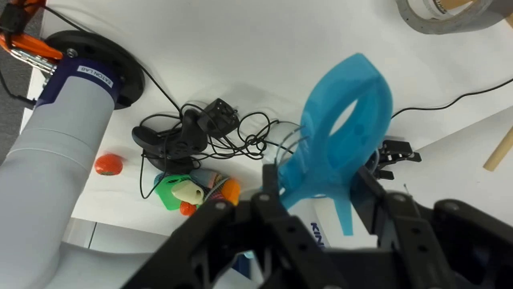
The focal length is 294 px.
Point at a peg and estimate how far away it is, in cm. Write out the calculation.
Position in the image: (332, 154)
Edges: (301, 127), (374, 151)
Span in pixels = sqrt((374 - 301)^2 + (151 - 127)^2) = 77 px
True span: about 3.9 cm
Depth = focal length * true span / span in pixels = 294 * 3.9 / 77 = 14.9 cm
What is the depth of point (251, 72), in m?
0.52
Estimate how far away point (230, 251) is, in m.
0.12
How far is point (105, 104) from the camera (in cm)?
46.2
